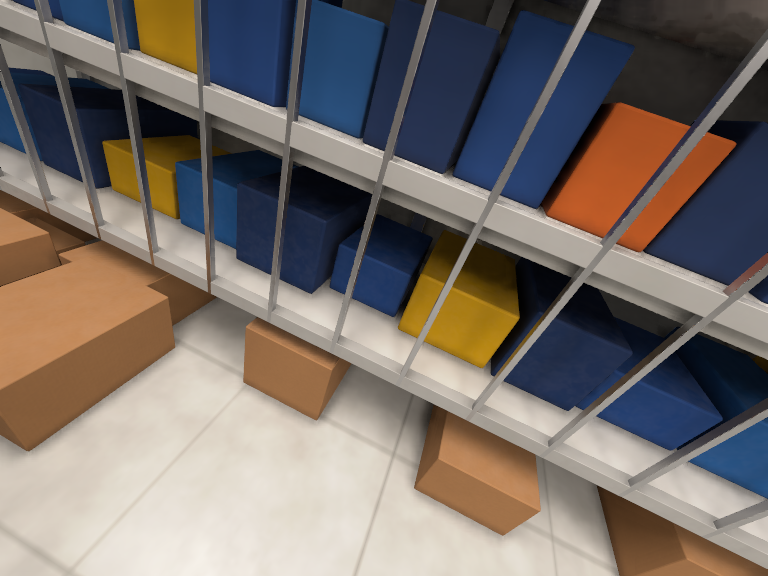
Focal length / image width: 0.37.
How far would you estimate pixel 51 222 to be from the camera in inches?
52.58

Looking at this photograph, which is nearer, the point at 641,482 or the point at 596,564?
the point at 641,482

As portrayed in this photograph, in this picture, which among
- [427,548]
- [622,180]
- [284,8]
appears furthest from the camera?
[427,548]

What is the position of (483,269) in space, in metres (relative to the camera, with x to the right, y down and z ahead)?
(0.365, -0.068, 1.117)

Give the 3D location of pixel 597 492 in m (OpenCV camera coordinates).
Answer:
(0.855, 0.819, 1.220)

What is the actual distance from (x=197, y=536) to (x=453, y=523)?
2.431 feet

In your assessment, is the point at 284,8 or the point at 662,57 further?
the point at 662,57

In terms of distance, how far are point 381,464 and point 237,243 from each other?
36.91 inches

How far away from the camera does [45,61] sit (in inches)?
93.35

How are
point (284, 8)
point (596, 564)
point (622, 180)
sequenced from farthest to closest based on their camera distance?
point (596, 564) > point (284, 8) > point (622, 180)

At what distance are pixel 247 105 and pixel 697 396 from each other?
148.9 centimetres

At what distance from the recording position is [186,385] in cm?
108.5

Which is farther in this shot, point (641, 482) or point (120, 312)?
point (120, 312)

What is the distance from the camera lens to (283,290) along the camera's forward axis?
1088 mm

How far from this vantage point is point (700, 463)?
97.7 cm

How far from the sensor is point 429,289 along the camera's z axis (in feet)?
3.193

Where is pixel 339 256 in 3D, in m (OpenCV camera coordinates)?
(-0.159, -0.112, 1.085)

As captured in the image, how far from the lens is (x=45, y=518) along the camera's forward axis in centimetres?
73.4

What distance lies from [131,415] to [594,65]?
1.578m

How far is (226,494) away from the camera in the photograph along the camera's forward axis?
2.860 ft

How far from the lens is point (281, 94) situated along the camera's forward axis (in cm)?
93.9

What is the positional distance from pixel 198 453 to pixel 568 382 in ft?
3.827

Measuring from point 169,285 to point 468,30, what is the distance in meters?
1.246
